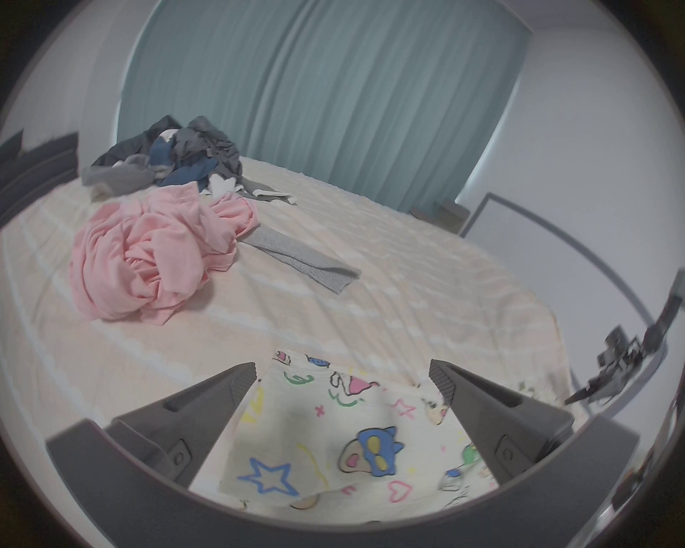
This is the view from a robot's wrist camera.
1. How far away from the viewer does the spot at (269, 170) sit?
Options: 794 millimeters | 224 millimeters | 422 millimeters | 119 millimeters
794 millimeters
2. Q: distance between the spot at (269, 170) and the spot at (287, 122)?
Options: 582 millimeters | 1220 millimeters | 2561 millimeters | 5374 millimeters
582 millimeters
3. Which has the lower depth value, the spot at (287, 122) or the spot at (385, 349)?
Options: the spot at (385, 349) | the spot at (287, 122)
the spot at (385, 349)
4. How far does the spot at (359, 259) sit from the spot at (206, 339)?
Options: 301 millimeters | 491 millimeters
301 millimeters
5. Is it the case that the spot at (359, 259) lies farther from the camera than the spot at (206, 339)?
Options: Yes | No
Yes
